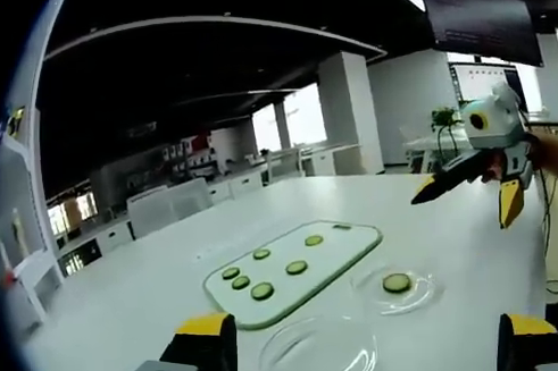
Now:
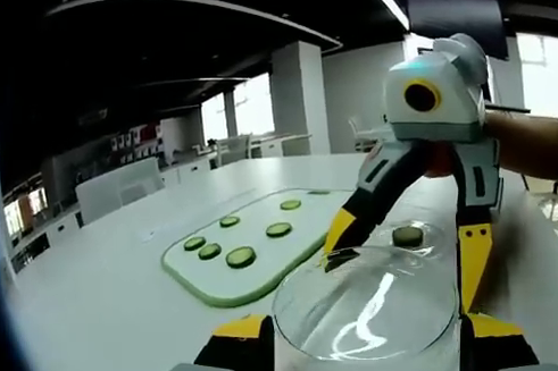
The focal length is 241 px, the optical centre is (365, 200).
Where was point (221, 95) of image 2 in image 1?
[271, 106]
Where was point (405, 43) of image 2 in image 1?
hidden
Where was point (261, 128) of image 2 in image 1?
[314, 137]
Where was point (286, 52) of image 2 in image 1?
[331, 63]
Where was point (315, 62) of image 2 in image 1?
[361, 72]
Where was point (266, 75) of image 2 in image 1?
[314, 85]
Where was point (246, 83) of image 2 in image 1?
[295, 94]
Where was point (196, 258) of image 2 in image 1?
[229, 287]
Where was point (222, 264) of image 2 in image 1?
[248, 296]
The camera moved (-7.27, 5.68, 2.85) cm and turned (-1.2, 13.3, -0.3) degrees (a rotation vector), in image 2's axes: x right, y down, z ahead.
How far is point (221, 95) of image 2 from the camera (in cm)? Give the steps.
In image 1: (271, 106)
Lens distortion: too large to triangulate
Estimated depth ≈ 538.2 cm
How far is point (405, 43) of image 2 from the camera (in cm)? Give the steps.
In image 1: hidden, so can't triangulate
Estimated depth ≈ 405.5 cm
